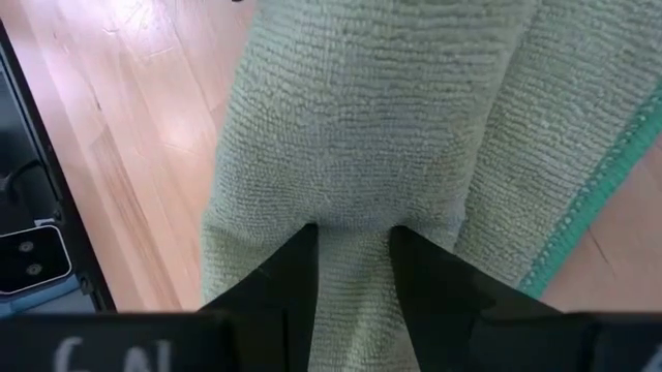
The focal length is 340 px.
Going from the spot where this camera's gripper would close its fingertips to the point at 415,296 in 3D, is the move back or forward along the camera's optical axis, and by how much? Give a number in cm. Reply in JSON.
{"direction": "back", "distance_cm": 2.2}

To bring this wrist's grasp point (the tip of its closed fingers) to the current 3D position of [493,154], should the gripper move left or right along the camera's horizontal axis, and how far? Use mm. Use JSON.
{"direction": "right", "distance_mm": 37}

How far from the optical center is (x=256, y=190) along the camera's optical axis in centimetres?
10.5

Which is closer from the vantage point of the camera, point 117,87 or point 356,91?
point 356,91

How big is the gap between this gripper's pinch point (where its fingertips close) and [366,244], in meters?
0.001

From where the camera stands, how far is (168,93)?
7.09 inches

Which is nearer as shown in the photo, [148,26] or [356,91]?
[356,91]

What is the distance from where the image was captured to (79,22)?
218mm

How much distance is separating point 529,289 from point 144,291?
0.772ft

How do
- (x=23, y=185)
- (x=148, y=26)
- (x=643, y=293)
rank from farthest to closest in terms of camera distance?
(x=23, y=185) → (x=148, y=26) → (x=643, y=293)

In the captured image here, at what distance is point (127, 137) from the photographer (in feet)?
0.69

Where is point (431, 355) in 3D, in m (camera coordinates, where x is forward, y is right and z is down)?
(0.079, 0.023, 0.040)

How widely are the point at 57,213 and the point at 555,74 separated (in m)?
0.34

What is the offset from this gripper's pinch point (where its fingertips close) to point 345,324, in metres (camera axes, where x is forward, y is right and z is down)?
(0.008, -0.006, 0.029)

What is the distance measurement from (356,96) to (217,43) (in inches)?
3.77

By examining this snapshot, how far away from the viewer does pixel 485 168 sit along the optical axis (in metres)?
0.10

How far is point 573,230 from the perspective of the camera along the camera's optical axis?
9.2 cm

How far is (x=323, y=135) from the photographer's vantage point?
0.10m

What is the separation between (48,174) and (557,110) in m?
0.35

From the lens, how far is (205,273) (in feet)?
0.38

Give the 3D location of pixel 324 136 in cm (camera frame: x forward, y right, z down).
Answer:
(9.6, -0.2, -1.4)

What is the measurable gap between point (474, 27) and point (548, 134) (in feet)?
0.12

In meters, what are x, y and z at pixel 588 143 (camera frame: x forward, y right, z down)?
(0.086, 0.066, -0.011)

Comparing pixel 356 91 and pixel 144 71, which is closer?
pixel 356 91

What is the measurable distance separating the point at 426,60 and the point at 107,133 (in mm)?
221

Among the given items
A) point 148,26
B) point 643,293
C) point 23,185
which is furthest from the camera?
point 23,185

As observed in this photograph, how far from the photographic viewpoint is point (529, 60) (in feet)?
0.30
